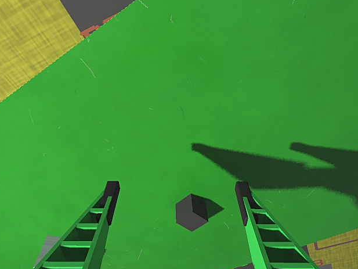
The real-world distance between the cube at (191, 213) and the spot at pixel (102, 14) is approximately 17 cm.
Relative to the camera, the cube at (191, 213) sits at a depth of 22 cm.
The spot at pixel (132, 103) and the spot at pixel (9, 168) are 13 cm apart.
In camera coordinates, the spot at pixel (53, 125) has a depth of 19 cm.
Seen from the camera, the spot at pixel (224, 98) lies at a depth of 18 cm.
